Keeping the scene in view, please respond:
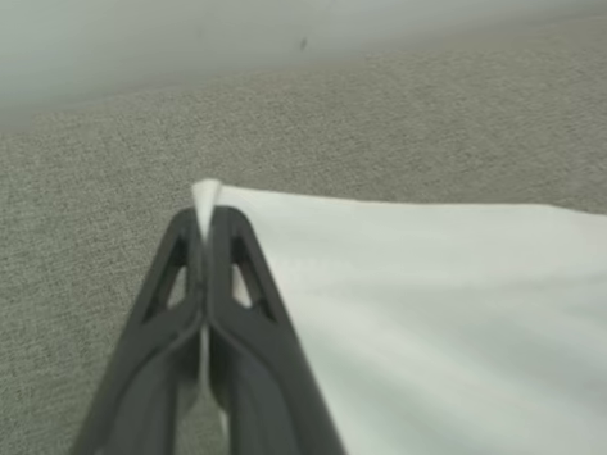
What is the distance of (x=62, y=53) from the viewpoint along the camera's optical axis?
0.36 metres

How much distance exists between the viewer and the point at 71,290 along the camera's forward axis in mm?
190

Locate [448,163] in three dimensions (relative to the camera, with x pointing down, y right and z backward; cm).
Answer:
(-2.8, 6.0, -27.9)

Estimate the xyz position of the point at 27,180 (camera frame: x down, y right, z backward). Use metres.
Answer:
(-0.017, -0.102, -0.221)

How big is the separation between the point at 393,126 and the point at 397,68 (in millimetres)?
52

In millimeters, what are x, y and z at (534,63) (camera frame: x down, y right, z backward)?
(-91, 125, -362)

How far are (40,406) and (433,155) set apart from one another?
0.617 feet

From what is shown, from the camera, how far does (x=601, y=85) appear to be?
1.175ft

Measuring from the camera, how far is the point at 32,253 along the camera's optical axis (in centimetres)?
19.6

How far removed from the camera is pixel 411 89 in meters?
0.32

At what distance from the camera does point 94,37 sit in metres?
0.37

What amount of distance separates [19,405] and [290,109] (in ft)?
0.57

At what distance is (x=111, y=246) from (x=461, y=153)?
15.9cm

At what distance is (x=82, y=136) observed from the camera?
0.24 m

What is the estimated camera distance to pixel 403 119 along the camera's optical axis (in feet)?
0.97

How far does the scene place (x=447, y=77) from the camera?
1.092 ft
